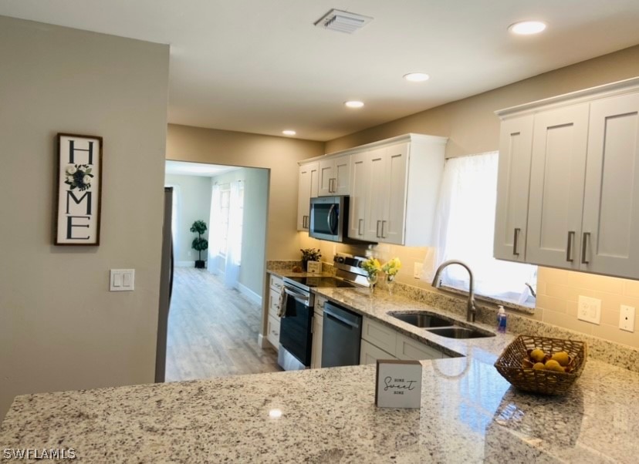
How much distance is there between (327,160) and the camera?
180 inches

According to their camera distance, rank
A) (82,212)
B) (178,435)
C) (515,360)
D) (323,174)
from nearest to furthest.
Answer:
(178,435) < (515,360) < (82,212) < (323,174)

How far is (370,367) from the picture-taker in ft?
6.30

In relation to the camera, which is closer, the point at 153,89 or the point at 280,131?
the point at 153,89

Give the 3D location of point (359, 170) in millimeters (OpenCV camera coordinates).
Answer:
(351, -542, 4016)

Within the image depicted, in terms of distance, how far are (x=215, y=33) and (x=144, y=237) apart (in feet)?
3.78

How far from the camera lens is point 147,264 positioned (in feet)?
8.31

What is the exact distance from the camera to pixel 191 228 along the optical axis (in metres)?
11.7

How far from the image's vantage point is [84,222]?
7.73ft

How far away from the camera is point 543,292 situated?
263 cm

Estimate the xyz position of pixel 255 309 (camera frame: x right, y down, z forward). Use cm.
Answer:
(-105, 126, 738)

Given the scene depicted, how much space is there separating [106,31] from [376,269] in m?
2.54

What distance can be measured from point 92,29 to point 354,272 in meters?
3.05

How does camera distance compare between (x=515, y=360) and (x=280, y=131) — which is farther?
(x=280, y=131)

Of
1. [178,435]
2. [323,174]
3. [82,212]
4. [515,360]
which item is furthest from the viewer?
[323,174]

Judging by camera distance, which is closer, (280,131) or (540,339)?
(540,339)

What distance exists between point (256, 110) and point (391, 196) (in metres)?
1.41

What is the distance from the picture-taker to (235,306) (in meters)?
7.55

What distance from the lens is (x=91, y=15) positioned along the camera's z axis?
2.16 meters

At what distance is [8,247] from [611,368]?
2.98 metres

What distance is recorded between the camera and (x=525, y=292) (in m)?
2.77

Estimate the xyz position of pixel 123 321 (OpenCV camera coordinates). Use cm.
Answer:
(-107, 49, 249)

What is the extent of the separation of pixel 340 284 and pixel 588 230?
273 centimetres
